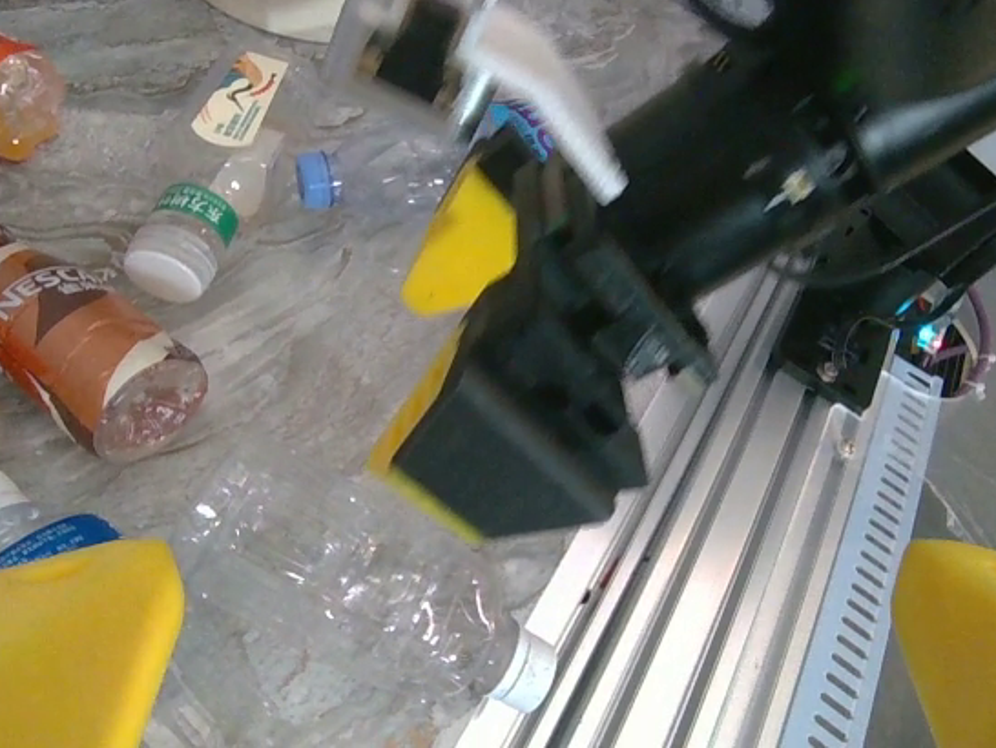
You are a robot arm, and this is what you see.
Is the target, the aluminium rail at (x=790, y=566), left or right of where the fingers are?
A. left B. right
B
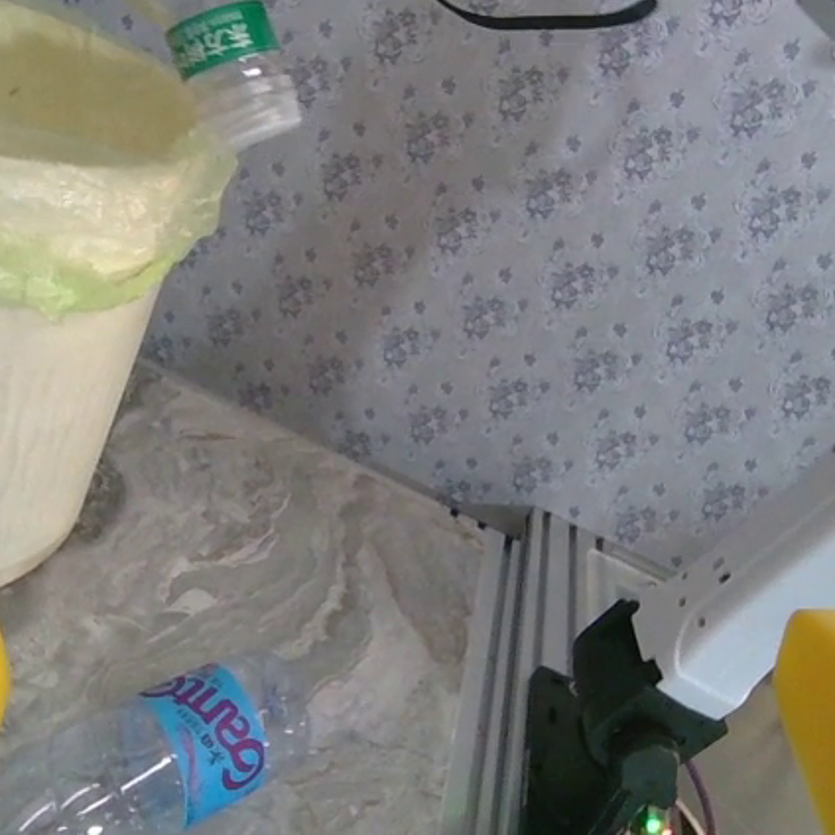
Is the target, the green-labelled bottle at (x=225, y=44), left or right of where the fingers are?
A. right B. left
B
